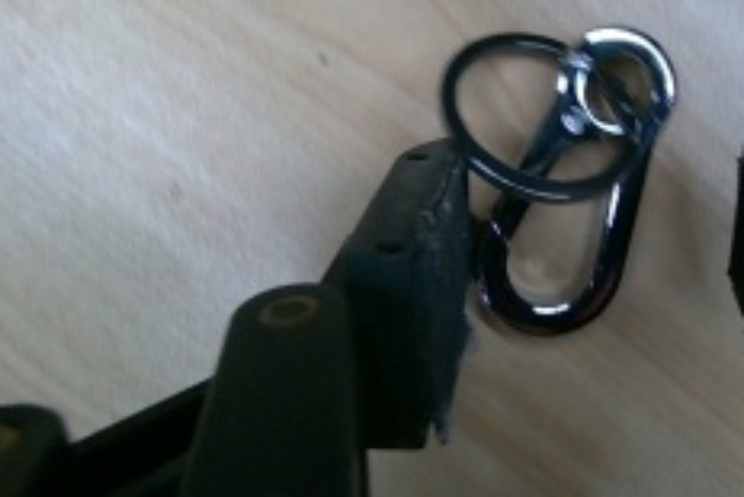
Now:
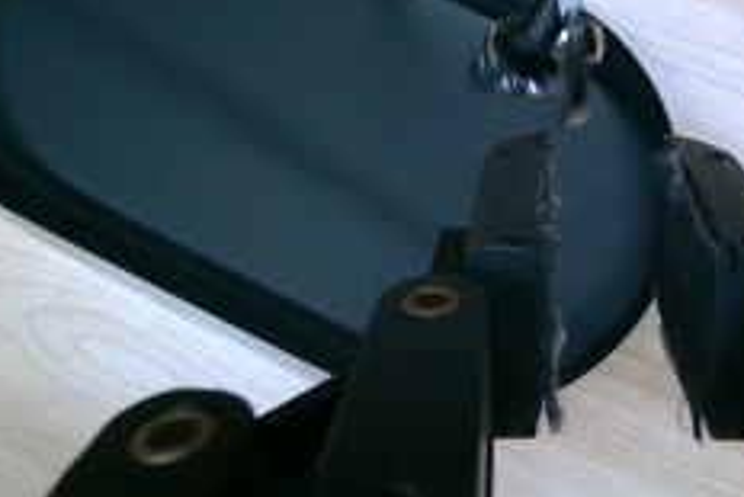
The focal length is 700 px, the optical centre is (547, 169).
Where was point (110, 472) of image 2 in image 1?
on the gripper
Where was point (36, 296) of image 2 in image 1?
out of view
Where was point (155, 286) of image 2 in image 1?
out of view
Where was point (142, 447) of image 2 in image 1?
on the gripper
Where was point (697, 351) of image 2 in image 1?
on the gripper
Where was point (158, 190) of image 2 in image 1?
out of view
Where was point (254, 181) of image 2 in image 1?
out of view
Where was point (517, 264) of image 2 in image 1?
on the gripper
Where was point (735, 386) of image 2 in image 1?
on the gripper
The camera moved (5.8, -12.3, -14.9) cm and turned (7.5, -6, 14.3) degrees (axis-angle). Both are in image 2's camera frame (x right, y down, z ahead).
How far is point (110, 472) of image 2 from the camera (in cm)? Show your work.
Match in image 1: it moves with the camera, so can't triangulate
Depth by eye ≈ 5.4 cm
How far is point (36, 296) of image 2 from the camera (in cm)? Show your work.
Match in image 1: out of view, so can't triangulate
Depth by eye ≈ 26.5 cm
